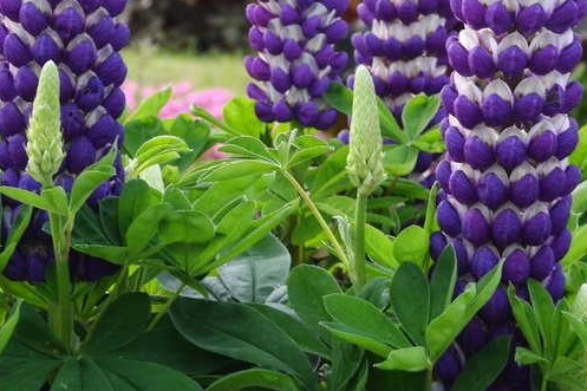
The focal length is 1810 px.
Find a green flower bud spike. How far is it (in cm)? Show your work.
Location: (364, 165)
Edges: (357, 291), (364, 66)
Span in pixels = √((364 - 357)² + (291 - 66)²) = 225 px
Physical span ≈ 10.6 cm
Depth = focal length × physical span / span in pixels = 1810 × 10.6 / 225 = 85.3 cm
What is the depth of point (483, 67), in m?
0.870
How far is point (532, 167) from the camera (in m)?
0.872
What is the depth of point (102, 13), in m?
0.896
